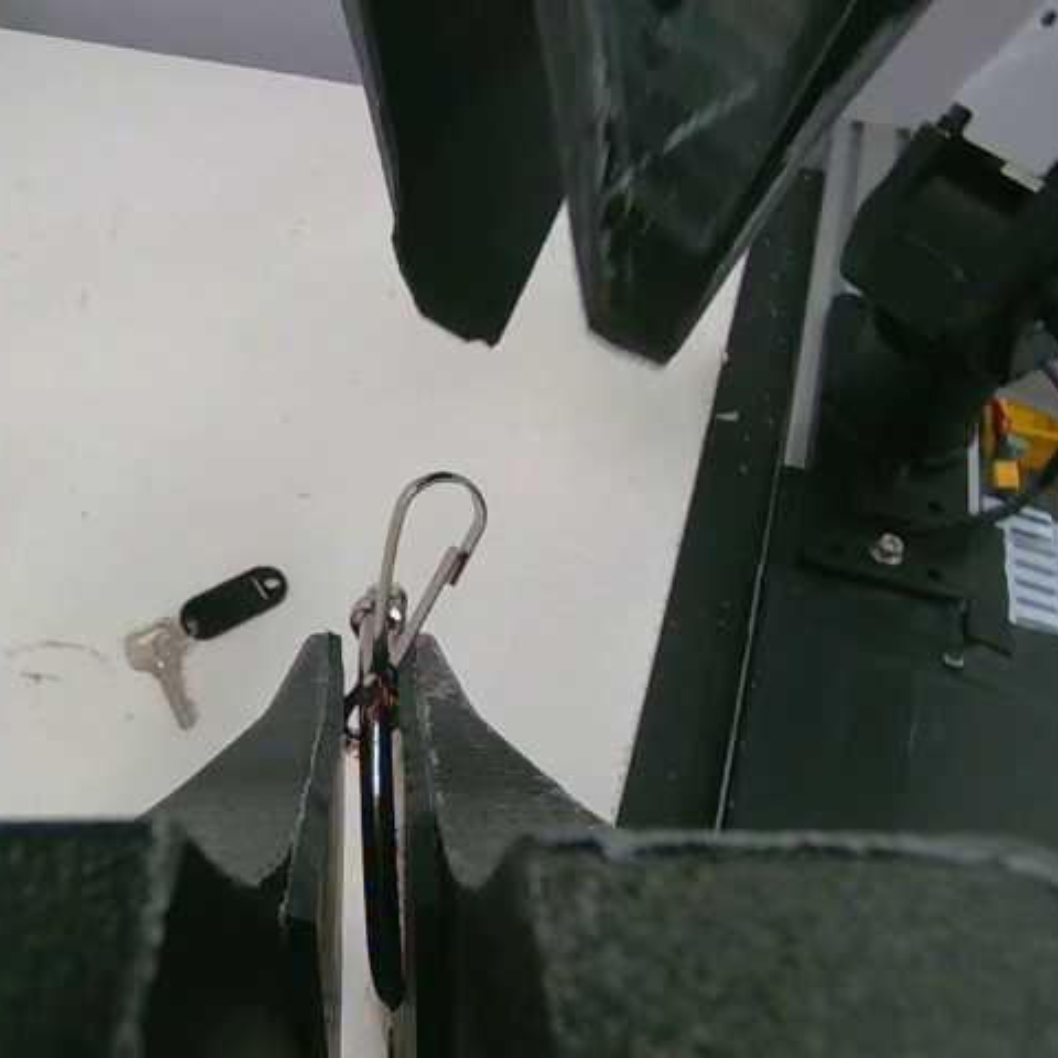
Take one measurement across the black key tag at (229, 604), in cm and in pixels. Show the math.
Physical size ≈ 4.7 cm
Edges: (184, 626), (286, 578)
Apparent size = √((286 − 184)² + (626 − 578)²) = 113 px
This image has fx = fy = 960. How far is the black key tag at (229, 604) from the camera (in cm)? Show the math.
Distance from the camera = focal length × physical size ÷ apparent size = 960 × 4.7 ÷ 113 = 39.9 cm
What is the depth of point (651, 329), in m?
0.109
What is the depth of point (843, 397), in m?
0.448
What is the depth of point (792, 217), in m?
0.593
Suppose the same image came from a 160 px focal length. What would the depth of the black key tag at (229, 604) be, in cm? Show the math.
Distance from the camera = focal length × physical size ÷ apparent size = 160 × 4.7 ÷ 113 = 6.7 cm
